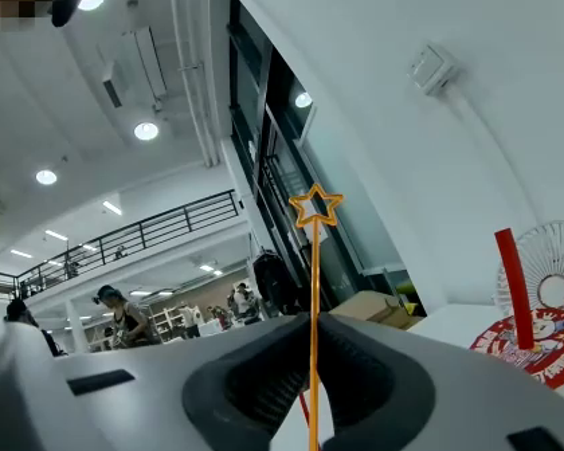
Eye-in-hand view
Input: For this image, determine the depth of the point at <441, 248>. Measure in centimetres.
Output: 40.0 centimetres
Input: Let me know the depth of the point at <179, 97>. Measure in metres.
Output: 3.637 metres
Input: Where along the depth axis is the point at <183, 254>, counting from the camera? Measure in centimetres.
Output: 439.9 centimetres
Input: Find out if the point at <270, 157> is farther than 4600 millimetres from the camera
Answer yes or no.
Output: no
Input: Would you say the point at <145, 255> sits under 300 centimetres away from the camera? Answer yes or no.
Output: no
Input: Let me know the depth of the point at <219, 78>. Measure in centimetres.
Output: 309.3 centimetres
